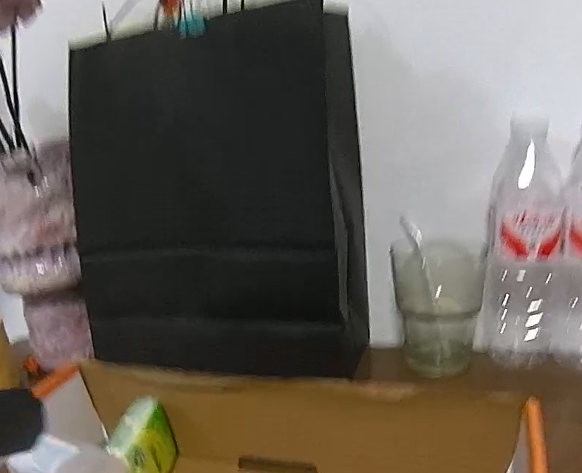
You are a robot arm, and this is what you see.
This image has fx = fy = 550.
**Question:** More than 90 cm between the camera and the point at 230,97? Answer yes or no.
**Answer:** No

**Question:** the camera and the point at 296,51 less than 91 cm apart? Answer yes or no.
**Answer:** Yes

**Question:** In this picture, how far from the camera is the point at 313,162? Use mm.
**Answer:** About 409 mm from the camera.

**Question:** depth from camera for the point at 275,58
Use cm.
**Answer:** That's 40.5 cm.

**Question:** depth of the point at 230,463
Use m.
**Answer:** Maybe 0.366 m.

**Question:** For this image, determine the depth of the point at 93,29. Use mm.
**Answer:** Approximately 579 mm.

